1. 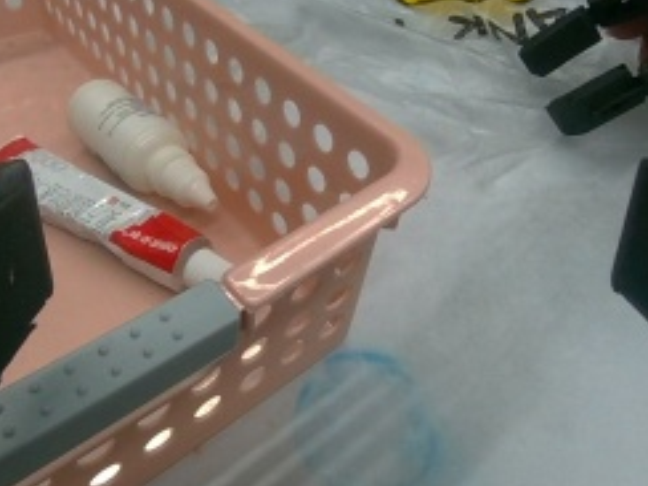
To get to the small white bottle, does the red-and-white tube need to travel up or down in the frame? up
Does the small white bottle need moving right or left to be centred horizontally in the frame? right
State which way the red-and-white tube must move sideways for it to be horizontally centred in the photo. right
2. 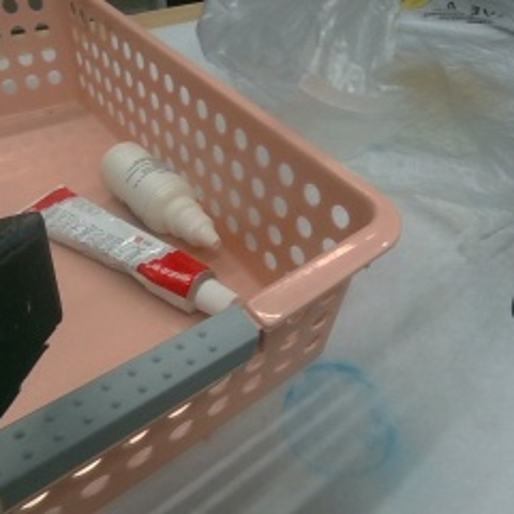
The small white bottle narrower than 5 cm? yes
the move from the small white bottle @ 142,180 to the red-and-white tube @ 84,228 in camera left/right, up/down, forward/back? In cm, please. left 2.8 cm; down 2.4 cm; back 0.4 cm
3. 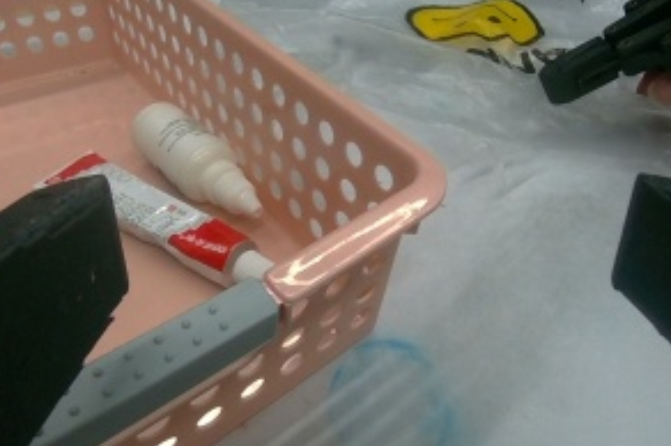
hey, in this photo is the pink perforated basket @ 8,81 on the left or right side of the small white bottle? left
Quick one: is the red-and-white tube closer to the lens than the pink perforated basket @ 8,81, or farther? closer
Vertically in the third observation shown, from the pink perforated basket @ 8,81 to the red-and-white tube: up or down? down
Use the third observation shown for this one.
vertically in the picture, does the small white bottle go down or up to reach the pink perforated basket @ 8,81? up
